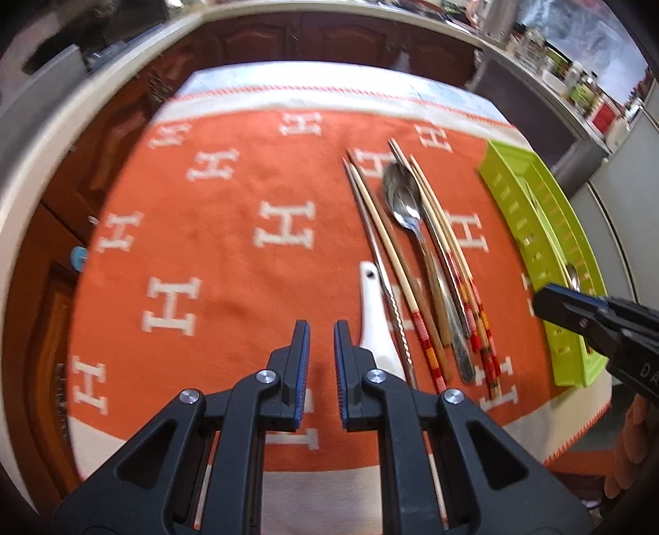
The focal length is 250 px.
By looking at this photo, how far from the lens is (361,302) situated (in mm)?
186

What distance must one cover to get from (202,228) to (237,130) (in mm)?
143

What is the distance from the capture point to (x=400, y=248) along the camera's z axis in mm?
204

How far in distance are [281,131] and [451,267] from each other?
23.3 centimetres

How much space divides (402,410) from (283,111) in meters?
0.334

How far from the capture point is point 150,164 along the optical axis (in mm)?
236

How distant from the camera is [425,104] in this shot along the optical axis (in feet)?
1.106

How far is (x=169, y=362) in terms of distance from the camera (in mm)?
152

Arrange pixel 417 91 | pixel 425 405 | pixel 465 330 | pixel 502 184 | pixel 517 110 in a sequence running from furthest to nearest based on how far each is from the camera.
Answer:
pixel 517 110, pixel 417 91, pixel 502 184, pixel 465 330, pixel 425 405

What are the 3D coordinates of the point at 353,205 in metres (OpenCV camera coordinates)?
(0.027, -0.048, 0.225)

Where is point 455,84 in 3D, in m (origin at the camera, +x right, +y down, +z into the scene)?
(0.582, -0.770, 0.812)

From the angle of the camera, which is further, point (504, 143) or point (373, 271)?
point (504, 143)

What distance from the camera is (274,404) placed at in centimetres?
7.2

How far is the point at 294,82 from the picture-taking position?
33.9 centimetres

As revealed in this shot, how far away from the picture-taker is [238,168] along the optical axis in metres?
0.237

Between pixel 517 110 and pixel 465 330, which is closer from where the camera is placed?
pixel 465 330

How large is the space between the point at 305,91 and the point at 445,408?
1.289ft

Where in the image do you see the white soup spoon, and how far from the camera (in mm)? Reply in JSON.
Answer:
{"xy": [377, 324], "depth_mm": 169}
